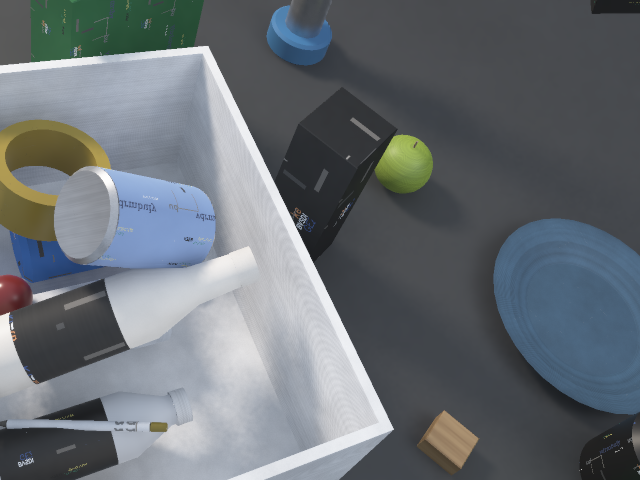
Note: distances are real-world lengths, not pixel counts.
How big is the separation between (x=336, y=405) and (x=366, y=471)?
13.4 cm

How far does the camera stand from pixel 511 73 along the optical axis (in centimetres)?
113.4

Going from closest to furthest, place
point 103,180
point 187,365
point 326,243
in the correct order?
point 103,180
point 187,365
point 326,243

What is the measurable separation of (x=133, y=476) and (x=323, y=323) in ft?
0.714

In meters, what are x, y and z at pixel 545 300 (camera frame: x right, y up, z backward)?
(0.268, -0.072, -0.909)

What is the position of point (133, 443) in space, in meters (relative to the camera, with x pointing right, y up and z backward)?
(-0.151, -0.165, -0.620)

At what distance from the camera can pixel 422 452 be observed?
0.759 metres

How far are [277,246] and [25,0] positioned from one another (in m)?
0.506

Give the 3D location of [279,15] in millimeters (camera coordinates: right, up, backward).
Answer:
(-53, 292, -996)

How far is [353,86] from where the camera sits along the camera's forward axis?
1017 mm

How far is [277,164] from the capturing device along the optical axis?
0.905m

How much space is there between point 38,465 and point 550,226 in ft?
2.131

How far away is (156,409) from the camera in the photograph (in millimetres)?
638

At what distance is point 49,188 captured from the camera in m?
0.792

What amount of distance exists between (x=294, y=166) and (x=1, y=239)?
0.296 meters

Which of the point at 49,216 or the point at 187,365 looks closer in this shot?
the point at 49,216

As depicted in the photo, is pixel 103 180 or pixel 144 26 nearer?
pixel 103 180

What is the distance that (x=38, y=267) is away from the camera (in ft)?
2.257

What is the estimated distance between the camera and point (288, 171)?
720 millimetres

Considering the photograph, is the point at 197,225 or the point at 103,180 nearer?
the point at 103,180

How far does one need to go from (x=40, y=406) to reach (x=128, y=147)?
27.9 cm

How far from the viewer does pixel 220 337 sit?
29.85 inches

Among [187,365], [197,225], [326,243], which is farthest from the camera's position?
[326,243]
